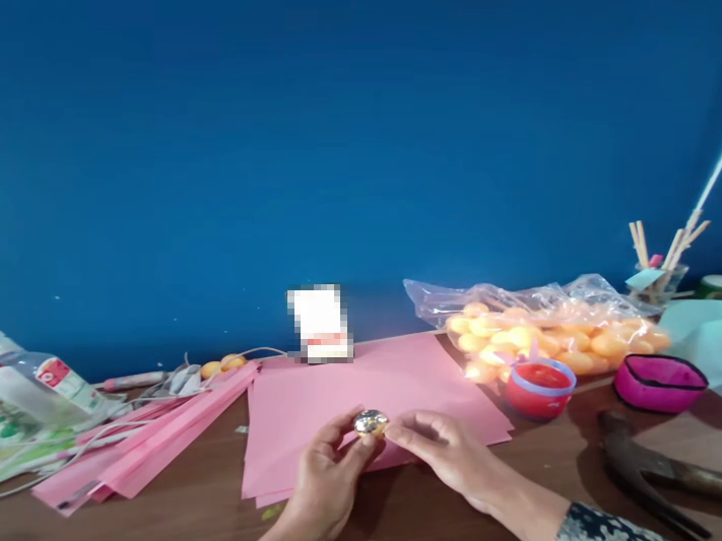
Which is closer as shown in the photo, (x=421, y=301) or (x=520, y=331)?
(x=520, y=331)

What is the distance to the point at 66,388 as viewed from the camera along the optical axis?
38.4cm

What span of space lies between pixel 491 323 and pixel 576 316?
0.11 meters

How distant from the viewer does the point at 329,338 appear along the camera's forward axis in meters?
0.51

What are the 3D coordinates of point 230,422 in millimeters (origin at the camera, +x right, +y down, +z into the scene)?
(-175, 272, 397)

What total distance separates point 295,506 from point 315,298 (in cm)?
34.8

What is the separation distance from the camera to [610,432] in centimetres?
32.0

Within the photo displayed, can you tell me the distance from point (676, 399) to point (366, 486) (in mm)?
356

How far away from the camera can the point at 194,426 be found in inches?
14.80

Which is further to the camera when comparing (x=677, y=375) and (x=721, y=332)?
(x=721, y=332)

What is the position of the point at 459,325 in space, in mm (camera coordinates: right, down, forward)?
(151, 113, 481)

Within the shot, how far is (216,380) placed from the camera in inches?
17.55

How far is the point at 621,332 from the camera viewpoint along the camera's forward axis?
0.42 m

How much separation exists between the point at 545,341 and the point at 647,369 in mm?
120

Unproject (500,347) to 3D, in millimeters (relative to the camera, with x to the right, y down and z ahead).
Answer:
(190, 141, 425)

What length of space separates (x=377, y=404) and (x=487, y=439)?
135 millimetres

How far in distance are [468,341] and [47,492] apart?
0.56 meters

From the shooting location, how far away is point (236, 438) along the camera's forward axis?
1.208 feet

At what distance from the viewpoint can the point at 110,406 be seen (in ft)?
1.41

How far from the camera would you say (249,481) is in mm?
308
